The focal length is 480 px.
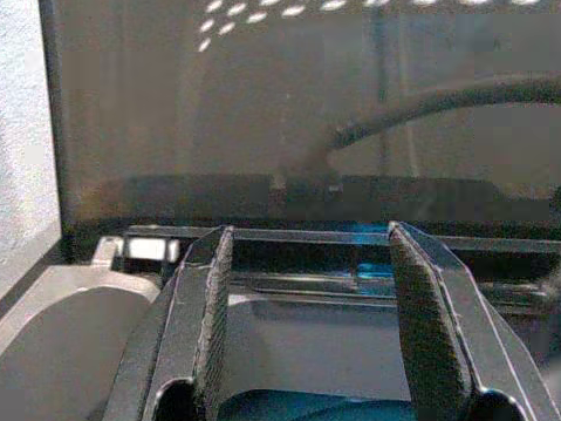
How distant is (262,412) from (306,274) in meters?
0.129

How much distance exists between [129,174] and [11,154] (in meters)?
0.277

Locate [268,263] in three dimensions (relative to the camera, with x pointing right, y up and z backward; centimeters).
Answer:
(-0.7, -2.8, -25.8)

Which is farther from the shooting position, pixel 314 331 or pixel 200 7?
pixel 314 331

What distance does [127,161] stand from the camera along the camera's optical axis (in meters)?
0.248

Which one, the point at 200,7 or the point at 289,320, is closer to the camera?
the point at 200,7

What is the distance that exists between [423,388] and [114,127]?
0.203 meters

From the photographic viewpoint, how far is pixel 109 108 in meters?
0.235

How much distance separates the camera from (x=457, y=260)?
0.090 metres

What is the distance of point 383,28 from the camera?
229mm

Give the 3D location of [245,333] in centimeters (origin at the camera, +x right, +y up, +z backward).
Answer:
(-2.0, -6.7, -26.4)

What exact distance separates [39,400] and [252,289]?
11.0cm

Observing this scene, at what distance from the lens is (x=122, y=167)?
249 millimetres

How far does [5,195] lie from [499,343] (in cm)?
48.6

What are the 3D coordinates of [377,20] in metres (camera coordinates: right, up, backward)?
(0.047, 0.092, -0.227)

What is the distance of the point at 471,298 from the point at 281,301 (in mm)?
180

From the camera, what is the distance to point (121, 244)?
249mm

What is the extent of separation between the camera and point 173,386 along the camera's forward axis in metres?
0.069

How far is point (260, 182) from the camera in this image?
26.3cm

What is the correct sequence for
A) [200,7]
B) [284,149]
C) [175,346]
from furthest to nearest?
[284,149] > [200,7] > [175,346]

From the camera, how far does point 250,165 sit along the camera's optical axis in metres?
0.258

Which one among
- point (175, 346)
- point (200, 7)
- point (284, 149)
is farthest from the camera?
point (284, 149)

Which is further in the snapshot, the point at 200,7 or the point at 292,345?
the point at 292,345
